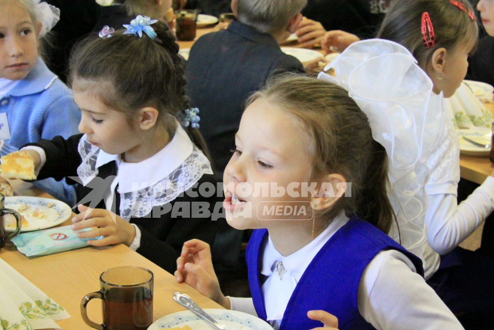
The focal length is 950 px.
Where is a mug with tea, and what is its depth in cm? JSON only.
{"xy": [123, 304], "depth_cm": 130.0}
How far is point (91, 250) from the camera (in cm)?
161.5
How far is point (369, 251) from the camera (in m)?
1.40
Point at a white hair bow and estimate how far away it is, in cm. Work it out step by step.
Pixel: (396, 124)
Endpoints: (375, 39), (422, 257)
Span in the image = √((422 - 375)² + (257 - 39)²) = 223 px
Real span ≈ 36.1 cm
Distance from the camera = focal length · real span / span in the image = 950 · 36.1 / 223 = 153.8 cm
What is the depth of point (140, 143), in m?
1.98
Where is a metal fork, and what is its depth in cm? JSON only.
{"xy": [206, 317], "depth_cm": 136.0}
